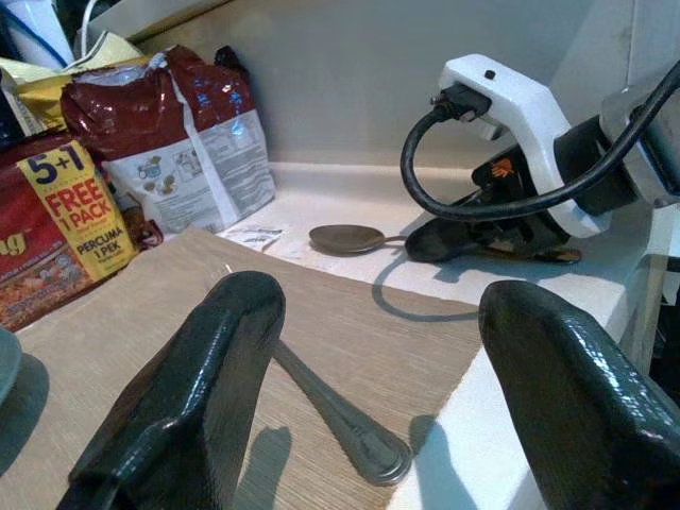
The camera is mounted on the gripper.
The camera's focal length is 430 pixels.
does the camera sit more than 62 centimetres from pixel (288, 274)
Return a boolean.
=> false
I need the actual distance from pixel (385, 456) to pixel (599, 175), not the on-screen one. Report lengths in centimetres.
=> ~13.7 centimetres
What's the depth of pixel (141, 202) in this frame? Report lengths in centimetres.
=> I'd estimate 40.3 centimetres.
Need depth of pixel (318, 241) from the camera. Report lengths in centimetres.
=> About 35.2 centimetres.
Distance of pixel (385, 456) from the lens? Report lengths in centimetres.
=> I'd estimate 17.0 centimetres.
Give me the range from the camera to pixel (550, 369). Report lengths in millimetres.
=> 72 millimetres from the camera.
